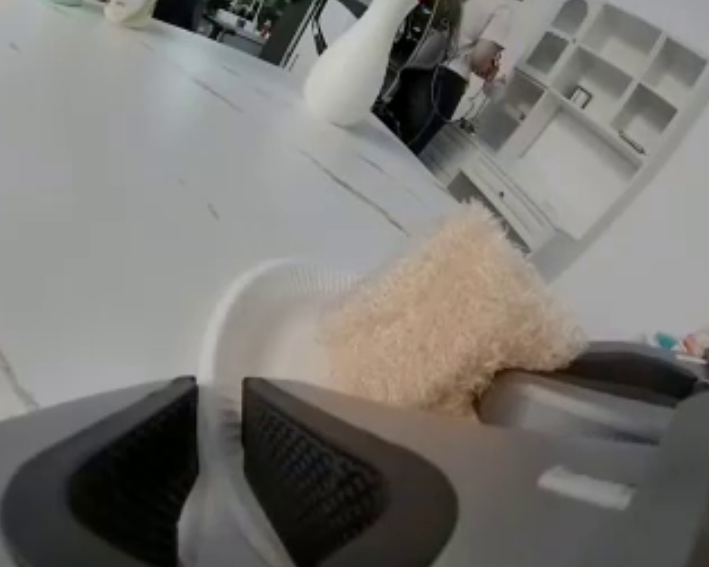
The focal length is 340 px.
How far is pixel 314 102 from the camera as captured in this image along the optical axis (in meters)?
0.439

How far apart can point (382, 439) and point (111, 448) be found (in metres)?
0.064

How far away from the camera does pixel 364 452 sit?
8.1 centimetres

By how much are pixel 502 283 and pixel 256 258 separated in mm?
117

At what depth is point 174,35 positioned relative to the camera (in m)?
0.377

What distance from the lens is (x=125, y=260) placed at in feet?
0.395

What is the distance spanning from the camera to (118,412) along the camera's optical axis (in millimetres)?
76

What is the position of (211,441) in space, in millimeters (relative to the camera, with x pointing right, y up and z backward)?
(-48, -60, -116)

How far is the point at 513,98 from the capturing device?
210.4 cm

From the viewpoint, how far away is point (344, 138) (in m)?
0.439

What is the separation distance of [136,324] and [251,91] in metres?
0.364

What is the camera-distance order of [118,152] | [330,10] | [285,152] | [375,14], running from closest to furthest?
[118,152] → [285,152] → [375,14] → [330,10]

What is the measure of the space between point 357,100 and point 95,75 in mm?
349

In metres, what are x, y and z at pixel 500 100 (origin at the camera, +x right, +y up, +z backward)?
(1.034, 1.128, -2.153)

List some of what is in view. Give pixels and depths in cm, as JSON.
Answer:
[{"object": "sponge", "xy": [443, 315], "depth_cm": 12.7}]

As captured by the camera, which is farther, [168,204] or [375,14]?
[375,14]

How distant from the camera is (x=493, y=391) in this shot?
0.431ft

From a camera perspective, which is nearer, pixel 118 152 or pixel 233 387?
pixel 233 387
